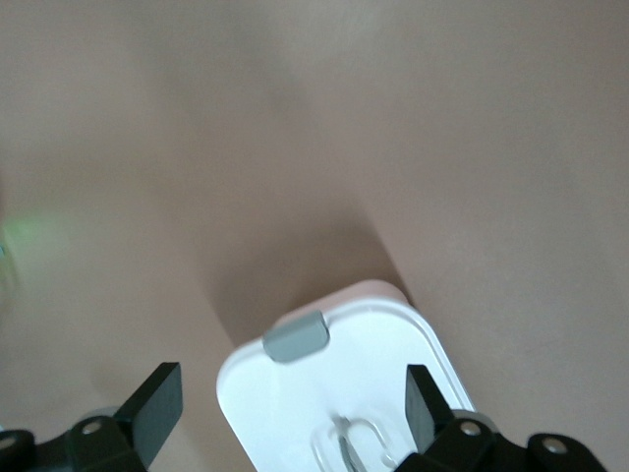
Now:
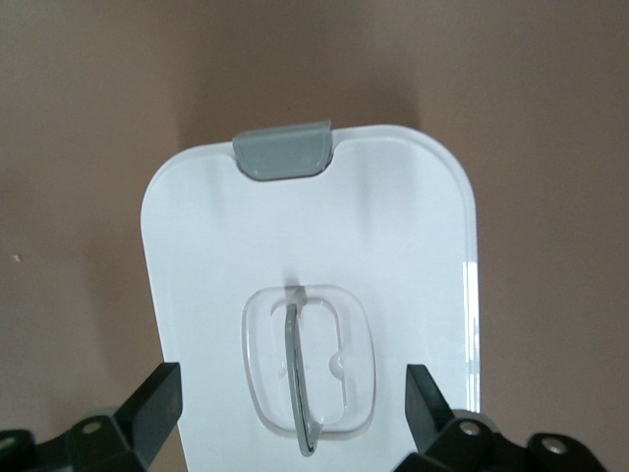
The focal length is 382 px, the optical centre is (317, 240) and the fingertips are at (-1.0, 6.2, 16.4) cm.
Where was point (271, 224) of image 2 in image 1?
[307, 386]
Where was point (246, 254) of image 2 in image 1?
[298, 408]
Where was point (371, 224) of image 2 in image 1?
[372, 368]
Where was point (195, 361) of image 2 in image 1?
out of view
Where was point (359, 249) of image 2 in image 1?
[371, 383]
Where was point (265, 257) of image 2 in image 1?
[311, 406]
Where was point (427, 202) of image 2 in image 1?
[402, 343]
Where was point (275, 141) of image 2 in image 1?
[290, 338]
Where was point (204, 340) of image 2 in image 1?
[291, 470]
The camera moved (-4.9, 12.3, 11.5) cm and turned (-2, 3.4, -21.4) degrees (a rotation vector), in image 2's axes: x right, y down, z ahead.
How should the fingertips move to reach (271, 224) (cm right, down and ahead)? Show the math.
Same point in image 1: (307, 386)
Lens distortion: small
Corrected for the turn = (307, 386) rotated by (2, -3.4, 21.4) degrees = (235, 354)
Shift in y = 354 - 224 = 130 px
Pixels from centre = 354 - 240 = 114 px
Depth = (focal length · move down - pixels from centre · move ahead) / shift = (382 · 12.3 - 114 · 11.5) / 130 = (4698.6 - 1311) / 130 = 3387.6 / 130 = 26.1 cm
Right of the camera = (x - centre x) · depth / focal length = (271 - 317) · 26.1 / 382 = -3.1 cm
Down from the camera = (y - centre y) · depth / focal length = (224 - 240) · 26.1 / 382 = -1.1 cm
From the fingertips = (right, down, depth) - fingertips = (-3.1, -1.1, 26.1) - (-1.0, 6.2, 16.4) = (-2.1, -7.3, 9.7) cm
Would the fingertips close on that exact spot? no
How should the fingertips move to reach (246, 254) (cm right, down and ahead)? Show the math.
Same point in image 1: (298, 408)
Lens distortion: small
Corrected for the turn = (298, 408) rotated by (2, -3.4, 21.4) degrees = (219, 372)
Shift in y = 372 - 254 = 118 px
Pixels from centre = 372 - 240 = 132 px
Depth = (focal length · move down - pixels from centre · move ahead) / shift = (382 · 12.3 - 132 · 11.5) / 118 = (4698.6 - 1518) / 118 = 3180.6 / 118 = 27.0 cm
Right of the camera = (x - centre x) · depth / focal length = (246 - 317) · 27.0 / 382 = -5.0 cm
Down from the camera = (y - centre y) · depth / focal length = (254 - 240) · 27.0 / 382 = 1.0 cm
From the fingertips = (right, down, depth) - fingertips = (-5.0, 1.0, 27.0) - (-1.0, 6.2, 16.4) = (-4.0, -5.2, 10.6) cm
Would the fingertips close on that exact spot? no
